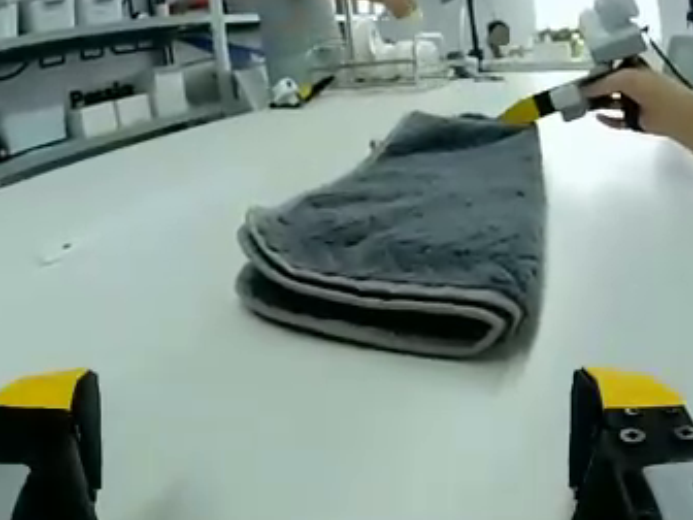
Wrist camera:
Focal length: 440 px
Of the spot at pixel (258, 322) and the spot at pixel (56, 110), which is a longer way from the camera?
The spot at pixel (56, 110) is the more distant one.
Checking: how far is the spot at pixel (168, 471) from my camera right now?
Close to 0.14 m.
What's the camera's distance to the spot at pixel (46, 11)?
Close to 1.52 m.
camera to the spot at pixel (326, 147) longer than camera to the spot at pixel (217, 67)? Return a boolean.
false
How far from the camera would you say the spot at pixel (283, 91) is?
1.24 m or so.
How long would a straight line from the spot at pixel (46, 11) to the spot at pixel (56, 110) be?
The distance is about 0.54 m.
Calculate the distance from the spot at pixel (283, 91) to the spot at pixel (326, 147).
That's roughly 0.72 m.
